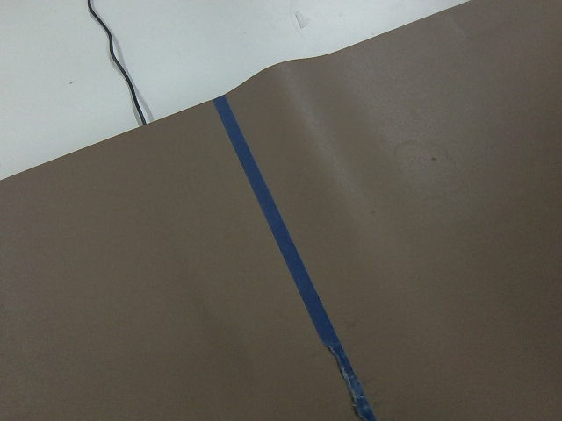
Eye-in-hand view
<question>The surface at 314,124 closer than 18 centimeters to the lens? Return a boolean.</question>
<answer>False</answer>
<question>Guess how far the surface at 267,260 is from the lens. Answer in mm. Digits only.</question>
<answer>271</answer>
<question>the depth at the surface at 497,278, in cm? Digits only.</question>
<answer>25.9</answer>
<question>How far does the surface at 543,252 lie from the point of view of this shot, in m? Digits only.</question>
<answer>0.264</answer>
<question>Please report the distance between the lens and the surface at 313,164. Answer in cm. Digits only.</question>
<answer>29.3</answer>
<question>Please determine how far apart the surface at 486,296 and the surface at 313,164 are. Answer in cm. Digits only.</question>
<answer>14.2</answer>
